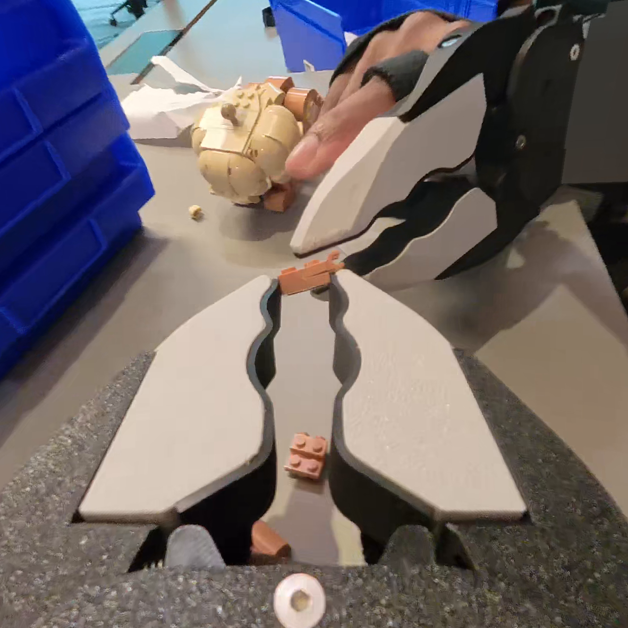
Could you estimate how far the brown studded brick seen at (306, 455) is from the camera (cm)?
19.3 centimeters
In this picture, how far from the camera is the grey table seen at (604, 401) (cm)?
20.5 centimeters
Distance of the tan rounded lego model seen at (249, 145) from the lens (cm)?
27.5 centimeters
